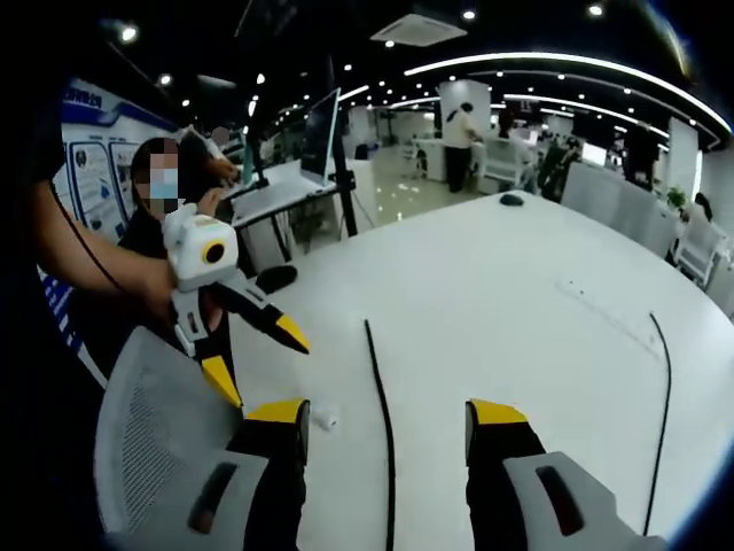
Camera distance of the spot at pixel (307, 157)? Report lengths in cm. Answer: 65.8 cm.
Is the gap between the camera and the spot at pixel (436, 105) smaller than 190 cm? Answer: No.
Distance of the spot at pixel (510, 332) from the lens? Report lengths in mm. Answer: 323 mm.
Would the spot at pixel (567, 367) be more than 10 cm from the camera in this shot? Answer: Yes.
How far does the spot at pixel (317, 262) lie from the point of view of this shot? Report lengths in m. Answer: 0.549 m.
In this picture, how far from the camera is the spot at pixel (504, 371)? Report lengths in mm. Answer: 273 mm.
